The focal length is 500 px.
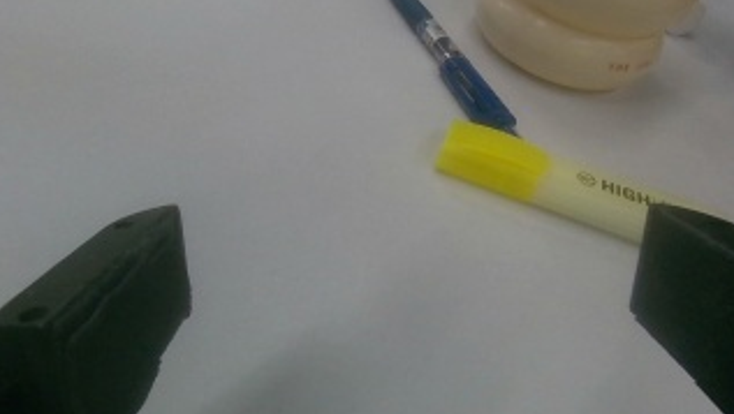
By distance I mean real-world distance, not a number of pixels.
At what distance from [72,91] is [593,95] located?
248 millimetres

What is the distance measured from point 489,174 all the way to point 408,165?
32mm

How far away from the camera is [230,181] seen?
179 mm

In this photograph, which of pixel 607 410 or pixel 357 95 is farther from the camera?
pixel 357 95

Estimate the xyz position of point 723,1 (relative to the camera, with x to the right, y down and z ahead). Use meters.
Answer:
(0.294, -0.170, 0.410)

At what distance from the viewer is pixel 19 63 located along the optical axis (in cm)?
19.9

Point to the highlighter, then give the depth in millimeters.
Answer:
(554, 181), 193 millimeters

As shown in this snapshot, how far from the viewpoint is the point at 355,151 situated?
20.2 cm

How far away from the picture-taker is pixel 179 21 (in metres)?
0.239

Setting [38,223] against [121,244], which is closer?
[121,244]

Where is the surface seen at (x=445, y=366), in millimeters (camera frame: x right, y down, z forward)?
(23, 47, 148)

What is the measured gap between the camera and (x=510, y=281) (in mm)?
173

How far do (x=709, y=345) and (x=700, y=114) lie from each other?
9.80 inches

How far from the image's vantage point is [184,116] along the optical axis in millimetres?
196

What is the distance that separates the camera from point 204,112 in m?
0.201

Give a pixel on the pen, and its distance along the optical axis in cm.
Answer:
[448, 56], 24.8 cm

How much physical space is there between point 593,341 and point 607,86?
15.0 cm

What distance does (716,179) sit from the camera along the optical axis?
238mm

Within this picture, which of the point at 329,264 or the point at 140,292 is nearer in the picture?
the point at 140,292
